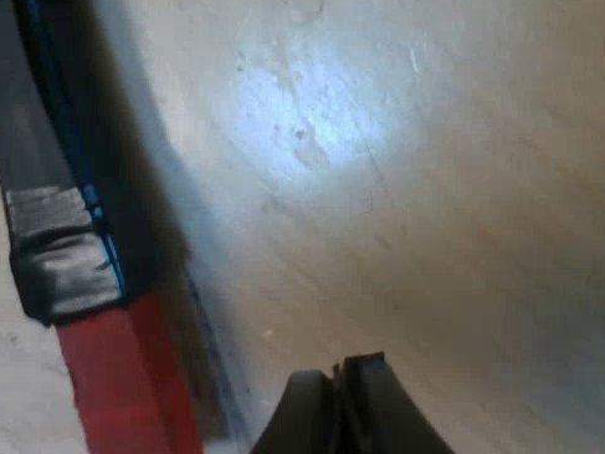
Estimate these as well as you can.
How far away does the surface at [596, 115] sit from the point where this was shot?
The camera is 16.8 cm from the surface at [596, 115].
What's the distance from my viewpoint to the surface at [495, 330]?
Estimated at 18.2 cm.
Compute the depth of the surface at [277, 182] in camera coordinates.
About 18.2 cm.
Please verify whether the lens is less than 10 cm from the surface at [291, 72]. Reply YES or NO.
NO.
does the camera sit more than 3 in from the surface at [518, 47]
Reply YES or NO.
YES.
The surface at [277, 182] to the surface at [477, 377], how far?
About 6.8 cm apart.
